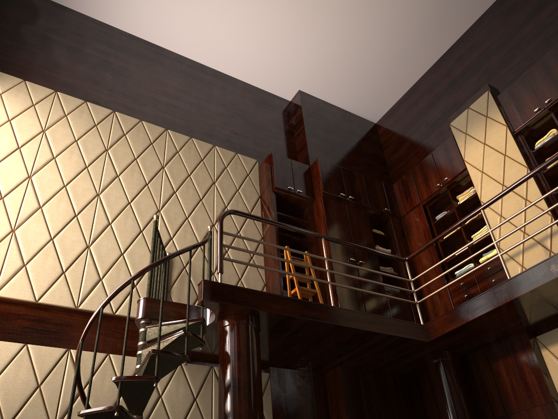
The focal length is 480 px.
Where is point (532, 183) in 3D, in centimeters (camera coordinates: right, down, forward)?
(246, -25, 469)

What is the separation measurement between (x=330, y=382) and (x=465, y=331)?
1.39 meters

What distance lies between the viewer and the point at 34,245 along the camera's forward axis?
4032 mm

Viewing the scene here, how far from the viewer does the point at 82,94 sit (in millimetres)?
5259

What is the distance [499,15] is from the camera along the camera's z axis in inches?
241

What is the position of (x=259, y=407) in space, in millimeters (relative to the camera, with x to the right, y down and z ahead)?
(-134, 1338, 3265)

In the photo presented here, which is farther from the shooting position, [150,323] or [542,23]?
[542,23]

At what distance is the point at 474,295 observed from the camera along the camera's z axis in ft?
16.4

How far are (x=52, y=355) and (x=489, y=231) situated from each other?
3.66m

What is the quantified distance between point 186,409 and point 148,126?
3064 mm

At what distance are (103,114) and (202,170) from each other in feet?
3.98

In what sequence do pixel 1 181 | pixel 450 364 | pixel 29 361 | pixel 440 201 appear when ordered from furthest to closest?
pixel 440 201
pixel 450 364
pixel 1 181
pixel 29 361

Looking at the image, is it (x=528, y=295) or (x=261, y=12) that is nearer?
(x=528, y=295)

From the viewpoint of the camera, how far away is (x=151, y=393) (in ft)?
9.98

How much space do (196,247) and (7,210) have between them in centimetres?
172

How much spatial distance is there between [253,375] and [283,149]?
3.80 metres

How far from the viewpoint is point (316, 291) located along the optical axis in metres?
4.74

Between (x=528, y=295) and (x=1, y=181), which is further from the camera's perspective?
(x=1, y=181)

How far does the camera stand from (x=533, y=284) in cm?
362

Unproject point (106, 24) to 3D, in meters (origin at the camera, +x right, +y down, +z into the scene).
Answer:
(-2.18, -2.34, 6.11)

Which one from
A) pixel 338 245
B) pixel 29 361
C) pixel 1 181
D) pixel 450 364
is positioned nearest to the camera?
pixel 29 361

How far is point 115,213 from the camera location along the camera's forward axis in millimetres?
4619

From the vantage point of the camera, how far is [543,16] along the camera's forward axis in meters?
5.54
